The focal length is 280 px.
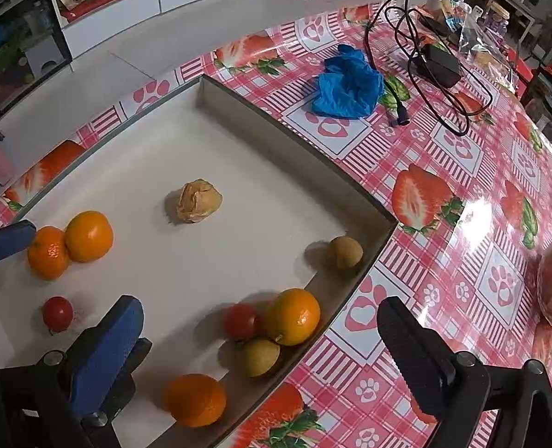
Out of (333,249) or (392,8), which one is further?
(392,8)

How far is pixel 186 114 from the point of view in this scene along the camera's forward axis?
0.789ft

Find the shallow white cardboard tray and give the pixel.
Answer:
[256, 114]

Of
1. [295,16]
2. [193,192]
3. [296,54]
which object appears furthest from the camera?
[295,16]

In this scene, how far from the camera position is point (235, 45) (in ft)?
0.848

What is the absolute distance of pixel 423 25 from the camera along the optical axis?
1.806ft

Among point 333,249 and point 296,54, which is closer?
point 333,249

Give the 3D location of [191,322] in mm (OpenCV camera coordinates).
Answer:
(-55, 65, 174)

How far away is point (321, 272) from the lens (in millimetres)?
202

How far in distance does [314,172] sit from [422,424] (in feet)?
0.736

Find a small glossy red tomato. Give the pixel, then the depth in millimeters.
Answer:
(58,314), 139 millimeters

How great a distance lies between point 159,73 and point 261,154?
3.559ft

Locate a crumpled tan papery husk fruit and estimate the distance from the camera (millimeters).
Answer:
(199,200), 183 millimeters

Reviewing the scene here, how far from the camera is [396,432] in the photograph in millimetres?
159

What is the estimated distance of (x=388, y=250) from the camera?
0.220 meters

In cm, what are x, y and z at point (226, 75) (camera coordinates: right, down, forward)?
(-5.1, -15.6, 26.7)

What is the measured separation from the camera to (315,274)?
0.658ft

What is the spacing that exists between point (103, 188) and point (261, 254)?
141mm

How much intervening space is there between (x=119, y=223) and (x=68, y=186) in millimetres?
54

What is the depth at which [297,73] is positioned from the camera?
0.296 m
